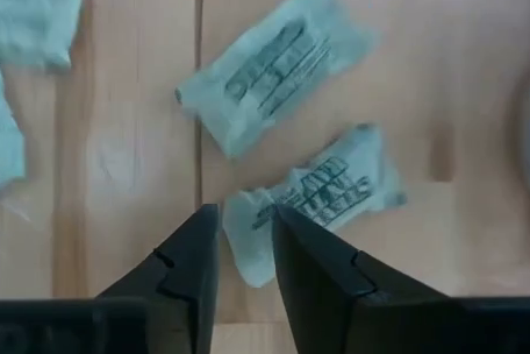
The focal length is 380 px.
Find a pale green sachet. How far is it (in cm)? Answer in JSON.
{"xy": [306, 43], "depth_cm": 11.7}
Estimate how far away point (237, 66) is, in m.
0.12
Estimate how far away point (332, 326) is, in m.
0.07
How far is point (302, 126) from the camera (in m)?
0.12
